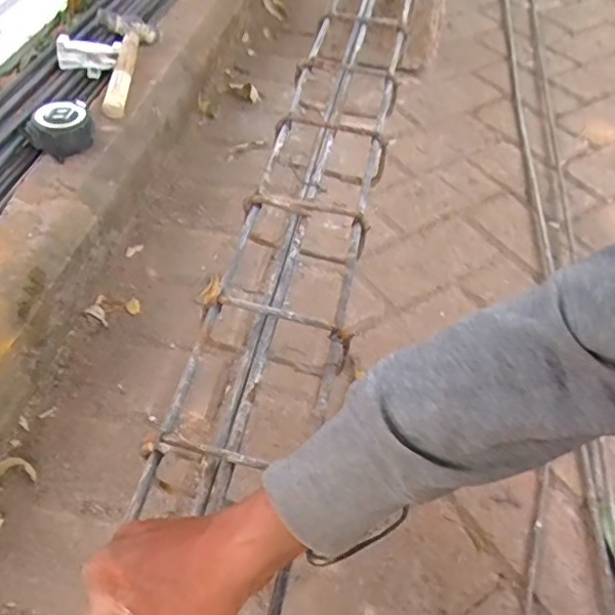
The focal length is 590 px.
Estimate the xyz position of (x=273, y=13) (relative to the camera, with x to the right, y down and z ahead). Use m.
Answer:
(-0.071, -0.610, 1.218)

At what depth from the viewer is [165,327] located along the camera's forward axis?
0.735 meters

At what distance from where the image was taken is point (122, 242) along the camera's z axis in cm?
79.4

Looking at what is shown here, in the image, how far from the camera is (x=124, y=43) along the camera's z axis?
860 mm

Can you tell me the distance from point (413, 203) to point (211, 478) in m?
0.576

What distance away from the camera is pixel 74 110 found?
2.422 ft

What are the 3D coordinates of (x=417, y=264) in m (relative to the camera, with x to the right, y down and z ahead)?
(0.152, -0.059, 0.807)

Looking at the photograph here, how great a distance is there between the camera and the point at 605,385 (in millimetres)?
292

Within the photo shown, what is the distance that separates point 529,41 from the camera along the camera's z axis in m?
1.207

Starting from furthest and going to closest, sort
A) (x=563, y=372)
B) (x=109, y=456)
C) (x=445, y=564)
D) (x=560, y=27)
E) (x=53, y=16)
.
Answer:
(x=560, y=27) > (x=53, y=16) > (x=109, y=456) > (x=445, y=564) > (x=563, y=372)

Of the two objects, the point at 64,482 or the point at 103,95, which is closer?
the point at 64,482

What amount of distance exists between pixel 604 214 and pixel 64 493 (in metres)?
0.820

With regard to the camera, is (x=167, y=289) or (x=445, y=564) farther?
(x=167, y=289)

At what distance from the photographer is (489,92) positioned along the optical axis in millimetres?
1092

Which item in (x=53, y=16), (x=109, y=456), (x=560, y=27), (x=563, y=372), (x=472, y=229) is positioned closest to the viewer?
(x=563, y=372)

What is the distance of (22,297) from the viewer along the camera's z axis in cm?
61.9

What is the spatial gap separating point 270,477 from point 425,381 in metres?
0.102

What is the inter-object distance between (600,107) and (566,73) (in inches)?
4.46

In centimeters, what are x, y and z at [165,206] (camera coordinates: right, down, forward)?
(-21.1, -15.0, 87.0)

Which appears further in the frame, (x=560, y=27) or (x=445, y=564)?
(x=560, y=27)

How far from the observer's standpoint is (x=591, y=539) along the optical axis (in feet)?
1.883

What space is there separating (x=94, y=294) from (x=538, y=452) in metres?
0.595

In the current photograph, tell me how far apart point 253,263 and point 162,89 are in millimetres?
298
